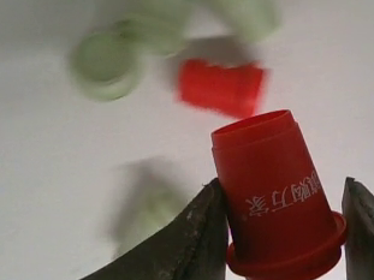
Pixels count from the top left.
Please report the distance between the lens and the red capsule at 273,197. Reply in plain English.

That's 4.8 in.

How far into the scene is the surface at 107,108, counting from the camera? Reply in plain English.

It's about 10.5 in away.

How far would I have to move to get from the surface at 107,108 to the red capsule at 273,197 in a straight line? Reply in plain English.

Approximately 6.4 in.

Which of these two is further from the camera: the surface at 242,200, the surface at 74,147? Reply in plain English.

The surface at 74,147 is the more distant one.

